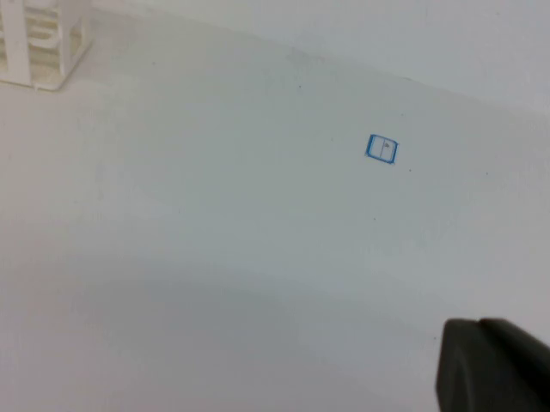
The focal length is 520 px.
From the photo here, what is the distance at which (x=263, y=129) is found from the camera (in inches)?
14.65

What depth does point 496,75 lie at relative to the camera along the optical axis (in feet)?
1.536

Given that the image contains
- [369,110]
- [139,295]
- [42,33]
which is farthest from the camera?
[369,110]

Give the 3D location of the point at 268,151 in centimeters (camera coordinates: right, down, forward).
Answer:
(0.0, -4.2, 35.5)

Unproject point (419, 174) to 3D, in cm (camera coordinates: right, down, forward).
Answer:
(10.9, -2.7, 37.6)

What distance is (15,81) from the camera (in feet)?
1.110

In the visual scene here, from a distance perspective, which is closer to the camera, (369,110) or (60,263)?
(60,263)

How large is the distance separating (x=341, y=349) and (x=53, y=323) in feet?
0.442

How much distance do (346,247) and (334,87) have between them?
0.182 m

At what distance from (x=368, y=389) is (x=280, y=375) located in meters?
0.042

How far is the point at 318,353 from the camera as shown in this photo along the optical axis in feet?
0.828

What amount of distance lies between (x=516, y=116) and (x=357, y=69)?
0.150 m

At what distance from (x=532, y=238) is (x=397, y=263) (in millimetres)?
112

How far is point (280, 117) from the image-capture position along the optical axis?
38.8 centimetres

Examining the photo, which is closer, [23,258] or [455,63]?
[23,258]

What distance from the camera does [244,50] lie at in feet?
1.465

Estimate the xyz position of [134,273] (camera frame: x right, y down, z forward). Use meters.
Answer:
(-0.067, 0.031, 0.260)

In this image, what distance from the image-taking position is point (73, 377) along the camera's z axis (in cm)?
21.8

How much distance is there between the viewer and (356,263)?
29.9 centimetres

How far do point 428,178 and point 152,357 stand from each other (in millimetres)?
237

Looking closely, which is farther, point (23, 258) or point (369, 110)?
point (369, 110)

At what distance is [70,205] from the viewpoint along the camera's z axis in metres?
0.282

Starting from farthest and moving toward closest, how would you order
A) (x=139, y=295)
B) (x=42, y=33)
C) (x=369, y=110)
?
(x=369, y=110) → (x=42, y=33) → (x=139, y=295)
